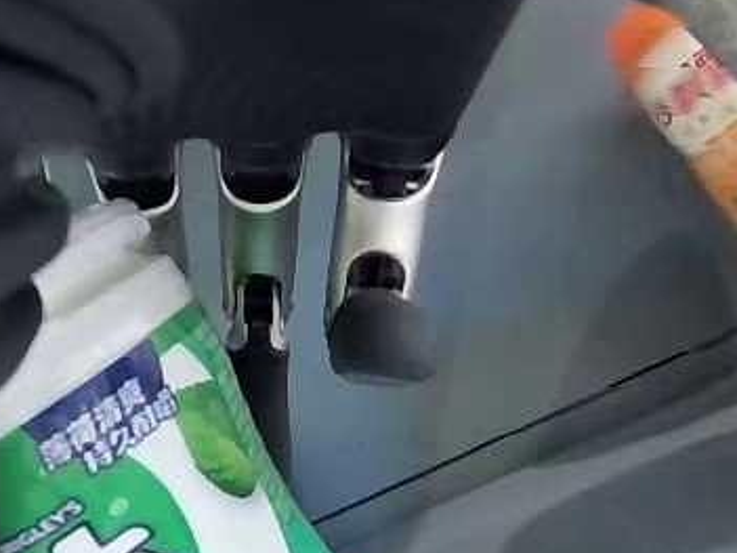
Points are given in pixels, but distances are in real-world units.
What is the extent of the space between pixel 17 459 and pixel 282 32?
0.063 meters

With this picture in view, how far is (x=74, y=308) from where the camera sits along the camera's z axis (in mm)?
85

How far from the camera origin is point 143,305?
92 millimetres

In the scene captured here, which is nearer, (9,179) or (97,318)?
(9,179)

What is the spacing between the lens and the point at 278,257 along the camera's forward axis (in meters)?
0.146

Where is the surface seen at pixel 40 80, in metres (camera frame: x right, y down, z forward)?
(-0.028, -0.017, 0.055)

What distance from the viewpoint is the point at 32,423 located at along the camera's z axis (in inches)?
3.21

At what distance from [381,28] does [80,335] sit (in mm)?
53

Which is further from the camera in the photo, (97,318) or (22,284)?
(97,318)

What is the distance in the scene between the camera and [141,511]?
0.282 ft

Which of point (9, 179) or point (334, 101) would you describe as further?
point (334, 101)

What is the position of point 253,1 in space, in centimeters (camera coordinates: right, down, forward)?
(-1.1, -2.6, 6.7)

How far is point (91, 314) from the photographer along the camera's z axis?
0.087 metres

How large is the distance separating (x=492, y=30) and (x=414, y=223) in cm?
5.7

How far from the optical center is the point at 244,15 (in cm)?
6.9

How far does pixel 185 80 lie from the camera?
0.248 feet

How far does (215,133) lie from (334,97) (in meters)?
0.018

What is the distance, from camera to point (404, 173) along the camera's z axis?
0.115 meters

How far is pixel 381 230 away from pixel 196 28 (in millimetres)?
66

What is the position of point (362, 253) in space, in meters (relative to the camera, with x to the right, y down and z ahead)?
(-0.002, -0.004, 0.135)

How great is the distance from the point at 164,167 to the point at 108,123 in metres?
0.051
